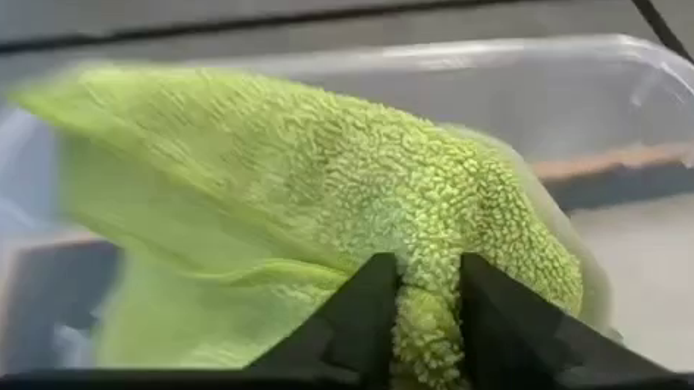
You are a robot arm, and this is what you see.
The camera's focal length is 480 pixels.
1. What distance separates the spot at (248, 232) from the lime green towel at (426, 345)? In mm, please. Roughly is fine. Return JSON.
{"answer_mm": 55}
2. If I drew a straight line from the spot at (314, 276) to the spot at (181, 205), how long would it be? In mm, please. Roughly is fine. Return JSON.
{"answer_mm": 42}
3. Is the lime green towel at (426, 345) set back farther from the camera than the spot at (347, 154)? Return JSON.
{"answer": false}
